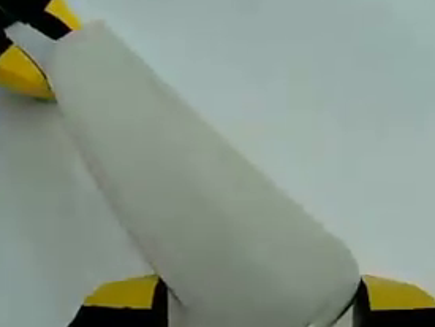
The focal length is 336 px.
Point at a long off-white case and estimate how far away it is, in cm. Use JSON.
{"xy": [189, 197], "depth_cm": 12.5}
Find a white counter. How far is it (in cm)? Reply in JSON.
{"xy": [410, 80], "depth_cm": 21.0}
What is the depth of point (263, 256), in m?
0.108
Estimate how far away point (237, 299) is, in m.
0.101
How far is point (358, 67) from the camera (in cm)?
21.9
